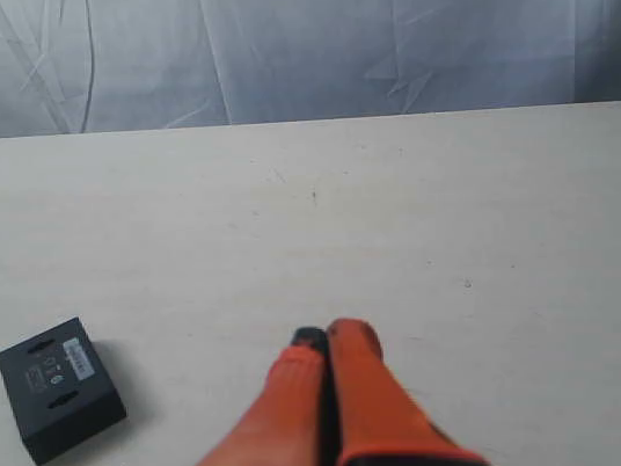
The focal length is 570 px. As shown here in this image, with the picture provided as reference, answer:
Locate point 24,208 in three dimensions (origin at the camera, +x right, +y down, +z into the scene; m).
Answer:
(-0.291, -0.026, 0.593)

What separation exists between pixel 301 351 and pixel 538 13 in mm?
720

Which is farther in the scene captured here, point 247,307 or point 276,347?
point 247,307

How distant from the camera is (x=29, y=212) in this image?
1.910 ft

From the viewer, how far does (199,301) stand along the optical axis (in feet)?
1.414

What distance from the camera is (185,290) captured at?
1.456ft

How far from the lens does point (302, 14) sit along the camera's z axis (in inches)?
29.17

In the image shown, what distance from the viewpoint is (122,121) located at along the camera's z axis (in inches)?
34.65

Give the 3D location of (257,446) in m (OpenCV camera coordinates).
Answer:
(-0.007, 0.028, 0.076)

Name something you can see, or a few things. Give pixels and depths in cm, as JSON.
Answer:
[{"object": "box", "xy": [59, 388], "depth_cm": 34.0}]

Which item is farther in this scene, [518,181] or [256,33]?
[256,33]

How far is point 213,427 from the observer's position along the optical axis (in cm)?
33.4

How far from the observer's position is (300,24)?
74.9 cm

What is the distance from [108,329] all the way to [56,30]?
0.569 metres

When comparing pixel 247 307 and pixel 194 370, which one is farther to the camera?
pixel 247 307

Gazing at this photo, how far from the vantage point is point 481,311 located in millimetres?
386

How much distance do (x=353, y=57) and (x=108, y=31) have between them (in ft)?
1.128

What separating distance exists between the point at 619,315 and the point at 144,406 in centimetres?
30.4
